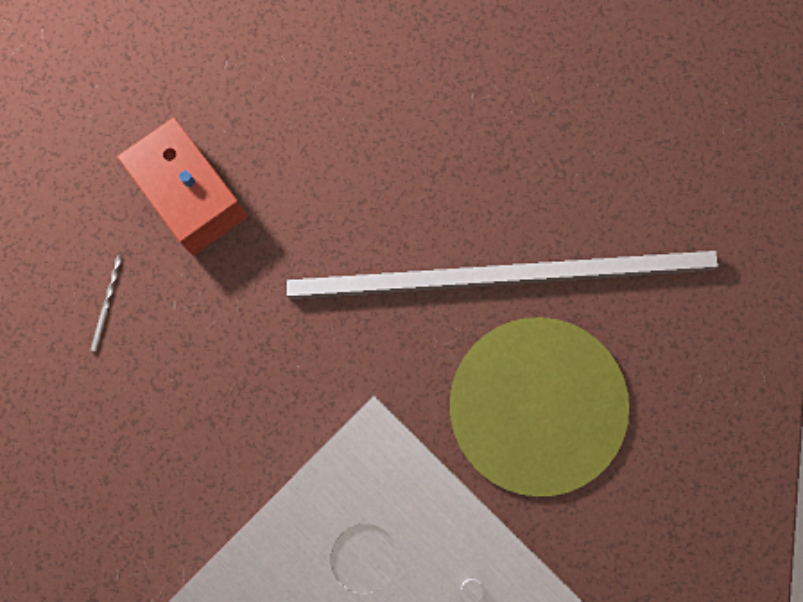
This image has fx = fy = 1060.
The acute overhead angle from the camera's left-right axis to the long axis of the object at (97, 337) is 78 degrees.
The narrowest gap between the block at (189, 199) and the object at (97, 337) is 3.3 centimeters.
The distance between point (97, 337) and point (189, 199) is 9.7 centimeters.
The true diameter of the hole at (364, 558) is 3.7 centimeters.
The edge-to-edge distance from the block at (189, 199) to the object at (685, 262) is 4.9 centimeters.
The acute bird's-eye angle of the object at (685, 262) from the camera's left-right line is 3 degrees.
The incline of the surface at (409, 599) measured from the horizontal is 0 degrees.
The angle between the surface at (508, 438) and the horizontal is 0 degrees.
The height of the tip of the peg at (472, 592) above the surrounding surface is 2.6 centimeters.
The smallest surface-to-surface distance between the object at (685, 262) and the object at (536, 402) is 2.1 centimeters.
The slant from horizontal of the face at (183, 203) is 0 degrees.
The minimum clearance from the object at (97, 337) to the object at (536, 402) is 20.5 centimeters.
